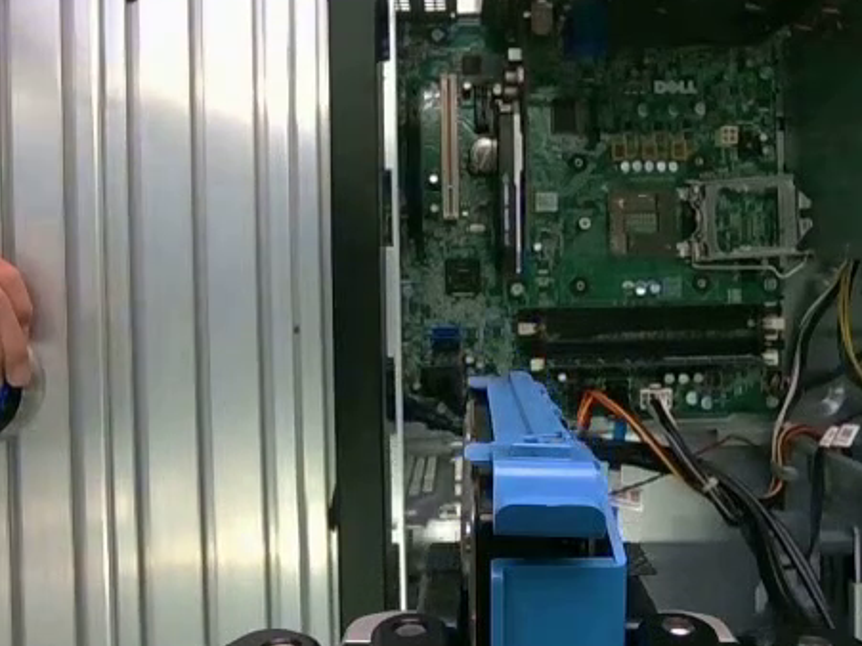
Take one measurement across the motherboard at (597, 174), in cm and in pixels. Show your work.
Physical size ≈ 20.5 cm
Edge pixels: (591, 387), (602, 51)
Size in the image = √((602 - 591)² + (387 - 51)²) = 336 px
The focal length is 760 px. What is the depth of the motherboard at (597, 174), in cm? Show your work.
Distance = focal length × physical size / size in the image = 760 × 20.5 / 336 = 46.4 cm
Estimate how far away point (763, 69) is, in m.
0.465
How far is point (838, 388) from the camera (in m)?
0.474
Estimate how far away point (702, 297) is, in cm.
46.5
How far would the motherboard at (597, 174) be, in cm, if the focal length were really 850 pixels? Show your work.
Distance = focal length × physical size / size in the image = 850 × 20.5 / 336 = 51.9 cm
